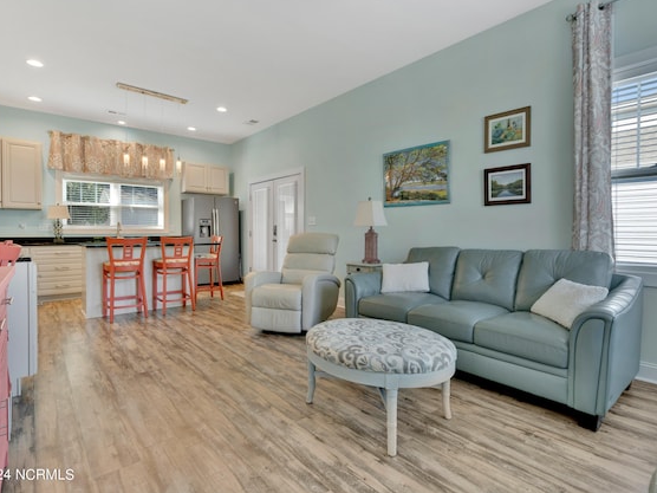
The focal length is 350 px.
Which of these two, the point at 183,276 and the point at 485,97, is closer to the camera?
the point at 485,97

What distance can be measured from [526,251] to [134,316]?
4.46 metres

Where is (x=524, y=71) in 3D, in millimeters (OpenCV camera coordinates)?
(1692, -1510, 2960)

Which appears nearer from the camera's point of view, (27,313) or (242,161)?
(27,313)

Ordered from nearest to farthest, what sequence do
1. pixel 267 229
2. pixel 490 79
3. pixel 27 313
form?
pixel 27 313 → pixel 490 79 → pixel 267 229

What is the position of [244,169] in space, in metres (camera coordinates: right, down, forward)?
(-1.68, -1.54, 7.16)

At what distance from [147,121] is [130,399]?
17.2 feet

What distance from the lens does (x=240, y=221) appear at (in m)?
7.31

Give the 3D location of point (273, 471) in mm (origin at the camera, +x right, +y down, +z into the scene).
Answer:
(-241, 999, 1588)

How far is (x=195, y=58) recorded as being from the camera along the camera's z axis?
3.89m

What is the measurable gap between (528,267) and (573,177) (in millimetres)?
774

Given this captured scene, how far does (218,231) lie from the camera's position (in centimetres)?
682

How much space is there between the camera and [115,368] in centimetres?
283

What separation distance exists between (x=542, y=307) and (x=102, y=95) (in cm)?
581

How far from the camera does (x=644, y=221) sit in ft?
7.99

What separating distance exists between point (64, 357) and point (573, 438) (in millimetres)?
3720

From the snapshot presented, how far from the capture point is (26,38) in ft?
11.6

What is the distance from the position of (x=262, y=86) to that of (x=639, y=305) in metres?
4.52

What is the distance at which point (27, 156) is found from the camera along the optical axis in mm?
5537

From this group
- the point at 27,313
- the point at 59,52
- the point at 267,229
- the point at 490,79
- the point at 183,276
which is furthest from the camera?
the point at 267,229

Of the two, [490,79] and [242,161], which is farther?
[242,161]

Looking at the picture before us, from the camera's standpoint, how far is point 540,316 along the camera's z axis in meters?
2.32

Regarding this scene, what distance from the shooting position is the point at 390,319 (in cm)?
288
